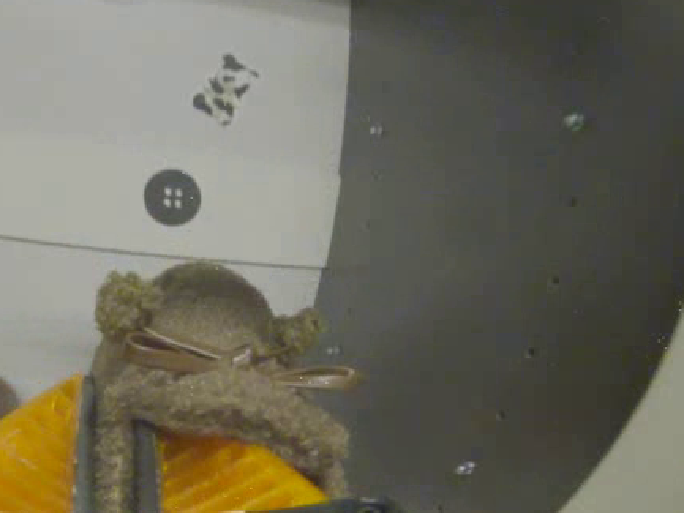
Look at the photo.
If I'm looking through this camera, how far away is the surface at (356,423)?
30 centimeters

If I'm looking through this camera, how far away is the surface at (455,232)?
25 centimeters

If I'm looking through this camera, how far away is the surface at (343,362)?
33 centimeters

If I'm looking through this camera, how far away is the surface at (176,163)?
32 centimeters

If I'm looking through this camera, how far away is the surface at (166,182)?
32 centimeters

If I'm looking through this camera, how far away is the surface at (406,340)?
28 centimeters

